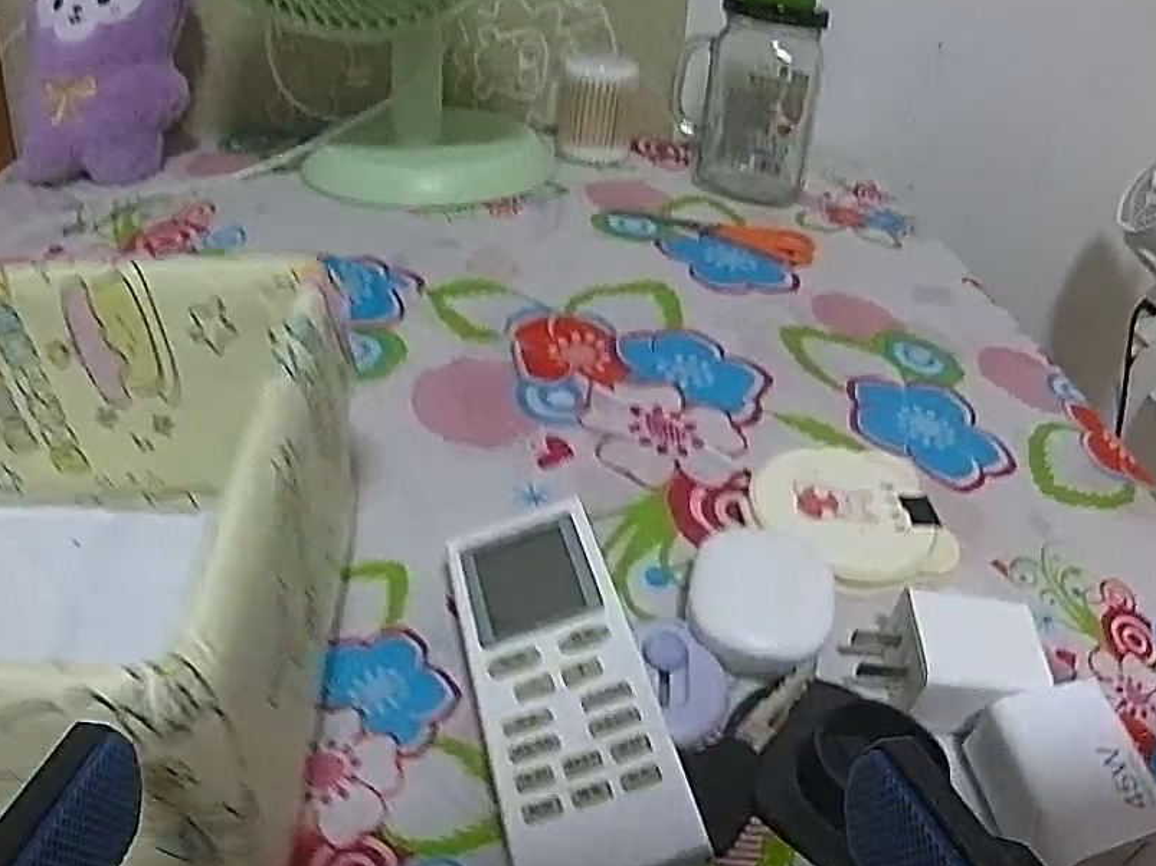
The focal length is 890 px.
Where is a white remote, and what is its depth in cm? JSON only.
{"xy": [569, 715], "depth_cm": 20.9}
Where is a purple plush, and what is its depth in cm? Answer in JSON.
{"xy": [107, 39], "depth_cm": 51.4}
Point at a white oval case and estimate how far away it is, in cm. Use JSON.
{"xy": [759, 609], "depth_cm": 25.0}
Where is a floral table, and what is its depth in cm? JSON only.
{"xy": [766, 371], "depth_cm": 38.5}
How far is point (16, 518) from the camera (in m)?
0.276
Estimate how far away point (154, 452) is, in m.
0.268
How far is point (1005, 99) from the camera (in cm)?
63.5
